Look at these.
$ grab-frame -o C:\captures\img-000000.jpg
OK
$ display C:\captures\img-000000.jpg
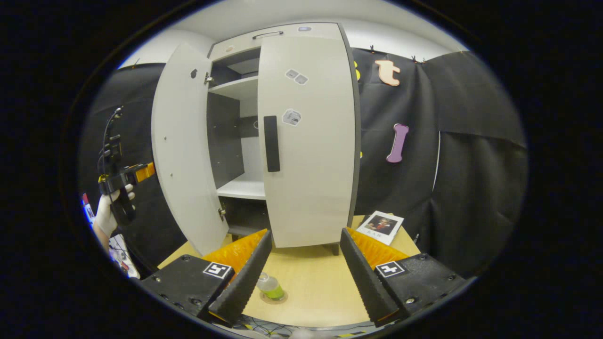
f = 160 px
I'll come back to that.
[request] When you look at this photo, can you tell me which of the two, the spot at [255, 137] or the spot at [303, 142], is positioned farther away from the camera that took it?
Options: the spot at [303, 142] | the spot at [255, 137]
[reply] the spot at [255, 137]
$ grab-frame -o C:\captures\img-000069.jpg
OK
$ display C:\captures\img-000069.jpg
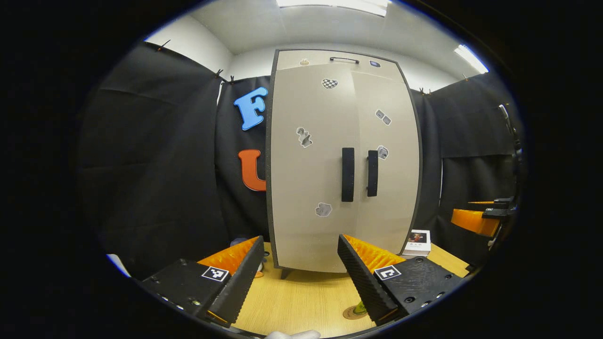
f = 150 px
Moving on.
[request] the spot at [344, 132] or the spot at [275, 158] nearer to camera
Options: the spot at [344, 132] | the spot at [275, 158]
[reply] the spot at [344, 132]
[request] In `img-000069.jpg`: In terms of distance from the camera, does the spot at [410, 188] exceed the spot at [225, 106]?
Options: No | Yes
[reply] No
